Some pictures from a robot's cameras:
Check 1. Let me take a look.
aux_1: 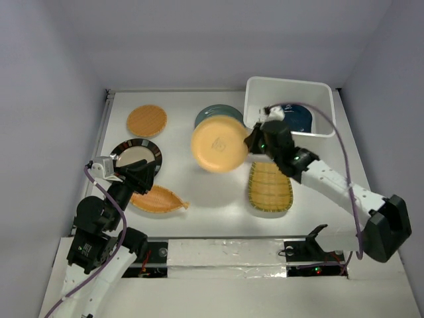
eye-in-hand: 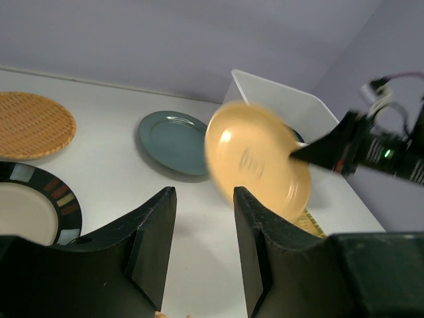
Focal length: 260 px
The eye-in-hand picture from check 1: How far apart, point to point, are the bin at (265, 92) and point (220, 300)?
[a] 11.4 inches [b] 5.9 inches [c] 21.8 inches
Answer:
c
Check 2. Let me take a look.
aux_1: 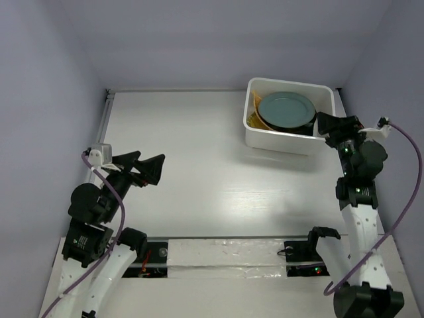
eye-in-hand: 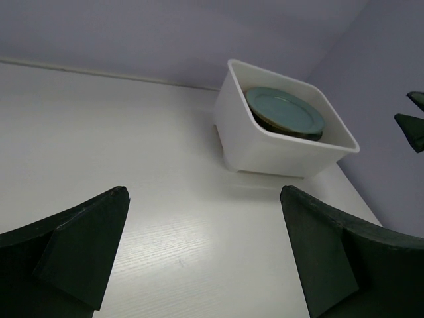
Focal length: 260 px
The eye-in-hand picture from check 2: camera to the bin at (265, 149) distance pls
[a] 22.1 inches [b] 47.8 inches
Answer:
a
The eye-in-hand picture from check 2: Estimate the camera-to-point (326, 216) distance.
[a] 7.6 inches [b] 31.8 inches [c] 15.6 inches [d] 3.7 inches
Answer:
d
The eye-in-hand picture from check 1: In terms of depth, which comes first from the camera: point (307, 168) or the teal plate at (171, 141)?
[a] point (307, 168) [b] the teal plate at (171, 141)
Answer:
a
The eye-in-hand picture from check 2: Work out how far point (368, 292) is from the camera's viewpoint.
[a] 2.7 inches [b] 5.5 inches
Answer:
a
